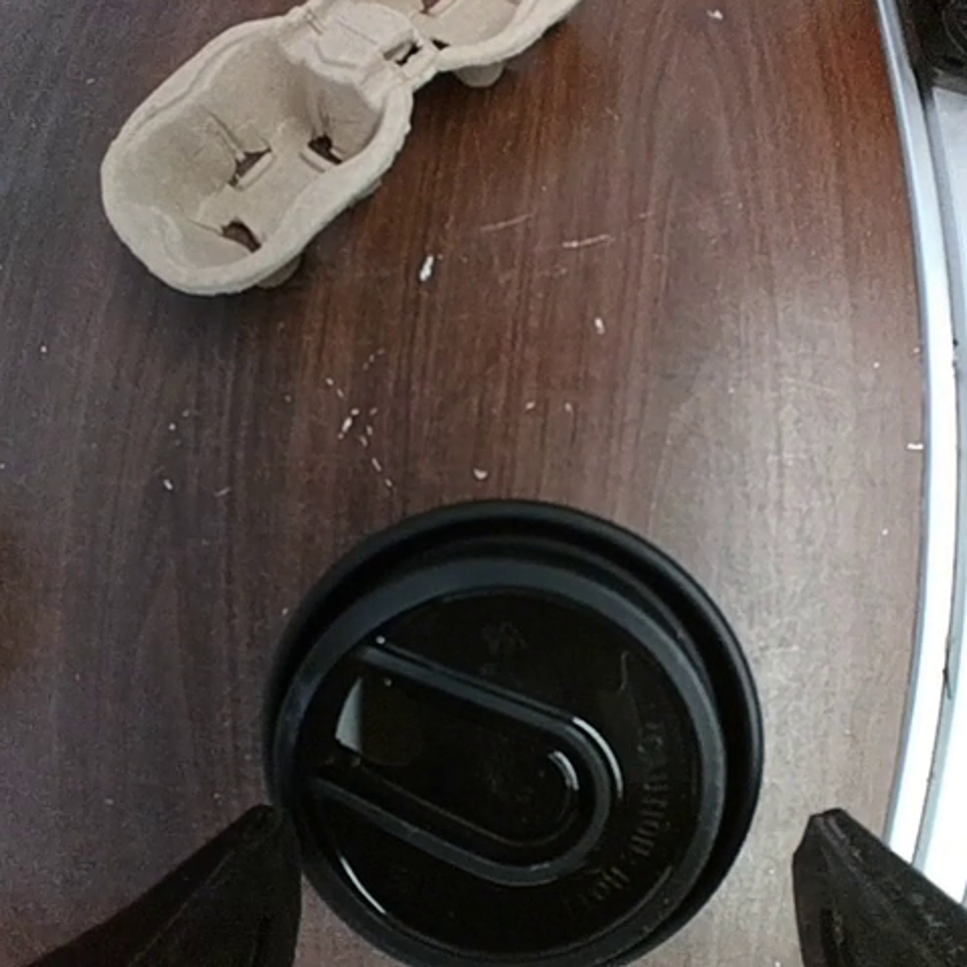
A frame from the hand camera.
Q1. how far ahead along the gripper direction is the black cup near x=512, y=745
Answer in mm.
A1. 11 millimetres

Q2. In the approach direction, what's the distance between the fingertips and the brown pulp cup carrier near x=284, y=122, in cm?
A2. 21.3 centimetres

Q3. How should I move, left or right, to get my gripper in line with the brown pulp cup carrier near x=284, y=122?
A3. left

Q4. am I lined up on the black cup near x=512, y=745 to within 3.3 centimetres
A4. yes

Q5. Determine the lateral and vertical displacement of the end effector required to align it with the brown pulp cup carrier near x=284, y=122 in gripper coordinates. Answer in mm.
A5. left: 108 millimetres; up: 131 millimetres

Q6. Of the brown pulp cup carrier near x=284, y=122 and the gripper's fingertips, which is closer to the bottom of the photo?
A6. the gripper's fingertips

